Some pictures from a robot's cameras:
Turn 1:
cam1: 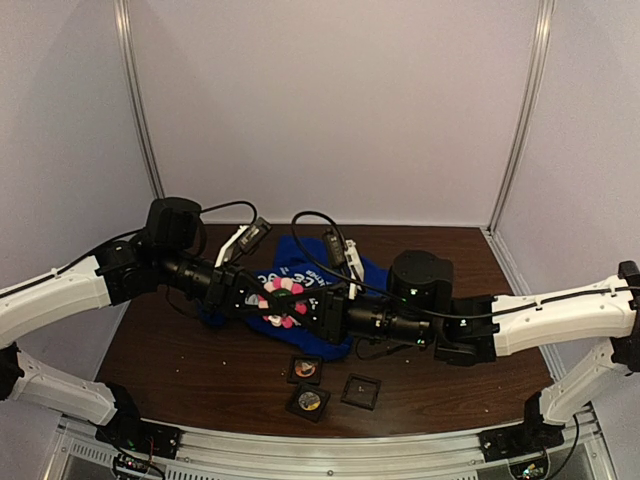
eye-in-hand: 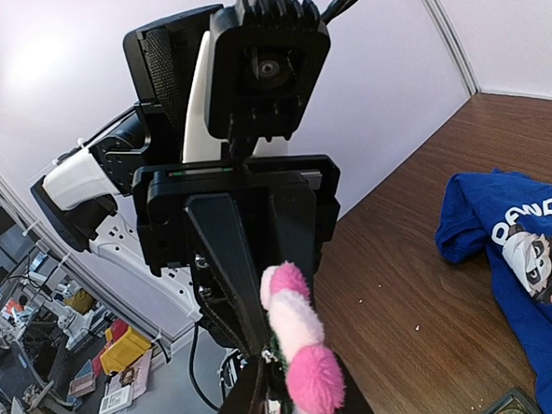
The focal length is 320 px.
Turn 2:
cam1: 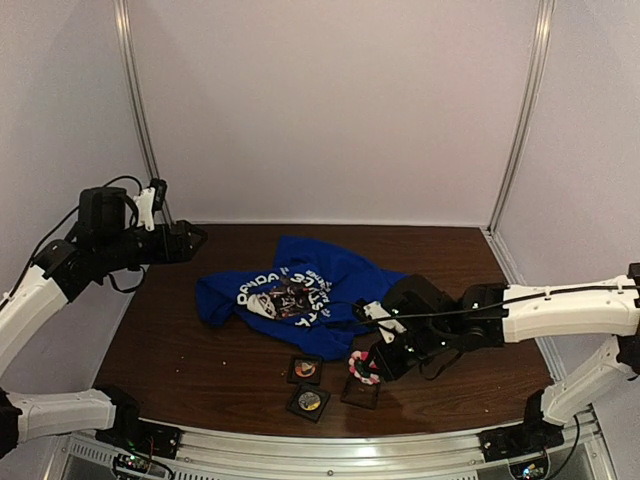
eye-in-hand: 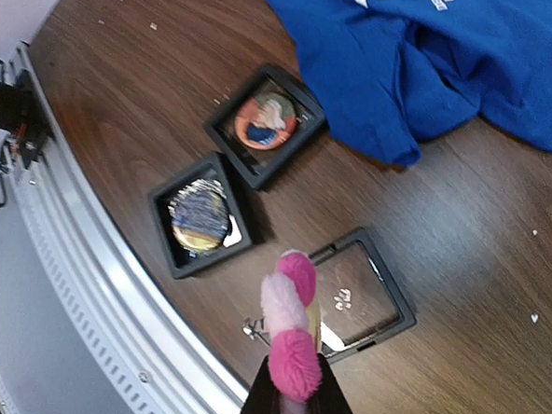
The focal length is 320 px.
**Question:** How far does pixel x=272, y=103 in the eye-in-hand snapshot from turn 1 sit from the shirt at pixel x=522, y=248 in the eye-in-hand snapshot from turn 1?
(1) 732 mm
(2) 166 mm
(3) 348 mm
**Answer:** (3)

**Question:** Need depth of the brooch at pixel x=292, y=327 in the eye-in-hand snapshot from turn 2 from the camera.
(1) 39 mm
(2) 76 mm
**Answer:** (2)

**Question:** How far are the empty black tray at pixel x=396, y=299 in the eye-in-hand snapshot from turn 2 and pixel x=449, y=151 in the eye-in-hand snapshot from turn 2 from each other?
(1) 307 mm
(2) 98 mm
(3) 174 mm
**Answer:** (2)

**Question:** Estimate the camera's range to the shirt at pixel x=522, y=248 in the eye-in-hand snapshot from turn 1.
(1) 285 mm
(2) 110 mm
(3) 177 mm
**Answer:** (1)

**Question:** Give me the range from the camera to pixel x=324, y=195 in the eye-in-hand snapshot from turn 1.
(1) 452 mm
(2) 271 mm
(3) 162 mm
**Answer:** (3)

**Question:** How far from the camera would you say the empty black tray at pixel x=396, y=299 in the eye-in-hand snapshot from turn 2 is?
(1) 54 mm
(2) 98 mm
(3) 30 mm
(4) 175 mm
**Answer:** (4)

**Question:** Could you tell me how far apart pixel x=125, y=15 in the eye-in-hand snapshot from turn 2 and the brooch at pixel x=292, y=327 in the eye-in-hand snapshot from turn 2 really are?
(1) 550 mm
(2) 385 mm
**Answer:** (2)

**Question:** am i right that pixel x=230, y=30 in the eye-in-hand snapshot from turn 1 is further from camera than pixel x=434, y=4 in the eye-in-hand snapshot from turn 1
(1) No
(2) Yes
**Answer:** (1)

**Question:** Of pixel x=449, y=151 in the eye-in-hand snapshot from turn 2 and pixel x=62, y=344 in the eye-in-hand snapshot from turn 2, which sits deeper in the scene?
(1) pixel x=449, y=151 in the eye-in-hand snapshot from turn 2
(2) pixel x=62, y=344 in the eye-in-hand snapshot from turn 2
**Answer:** (2)

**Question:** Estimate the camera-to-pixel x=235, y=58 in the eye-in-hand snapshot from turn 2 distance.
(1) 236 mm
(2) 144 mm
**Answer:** (1)

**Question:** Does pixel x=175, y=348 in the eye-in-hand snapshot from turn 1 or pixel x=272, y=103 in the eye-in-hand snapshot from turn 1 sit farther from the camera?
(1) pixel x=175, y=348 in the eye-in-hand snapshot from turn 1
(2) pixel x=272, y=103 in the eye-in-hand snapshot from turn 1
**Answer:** (1)

